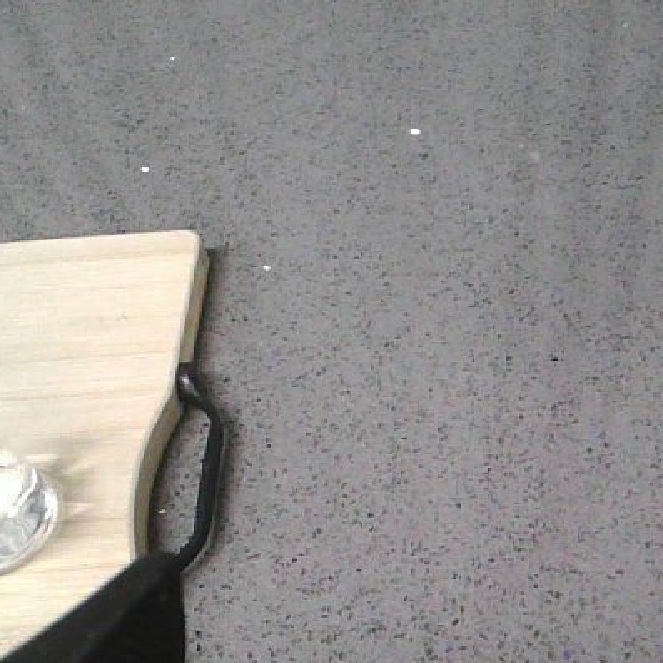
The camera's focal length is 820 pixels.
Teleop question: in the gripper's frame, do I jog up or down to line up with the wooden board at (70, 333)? You'd move down.
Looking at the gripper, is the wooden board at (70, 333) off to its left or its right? Confirmed: left.
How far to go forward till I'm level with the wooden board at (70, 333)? 256 mm from the fingertips.
